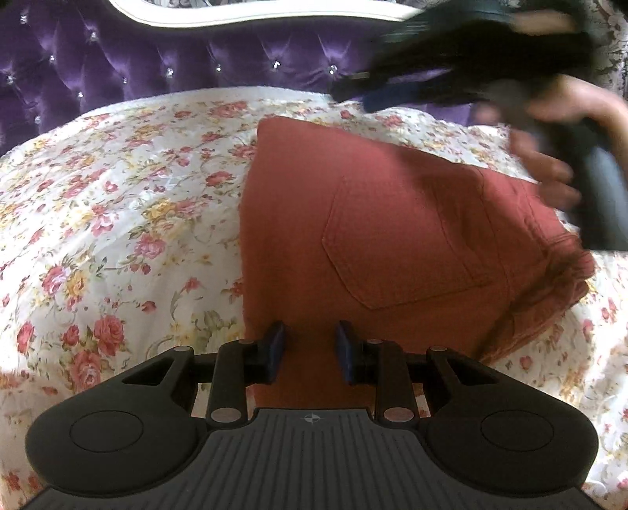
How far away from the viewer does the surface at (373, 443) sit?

52 mm

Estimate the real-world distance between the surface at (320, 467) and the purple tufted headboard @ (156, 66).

613 mm

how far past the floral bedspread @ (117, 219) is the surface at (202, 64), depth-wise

198 mm

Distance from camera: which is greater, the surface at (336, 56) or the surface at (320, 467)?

the surface at (336, 56)

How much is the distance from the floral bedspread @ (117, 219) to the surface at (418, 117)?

493 mm

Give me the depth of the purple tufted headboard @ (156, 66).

399 mm

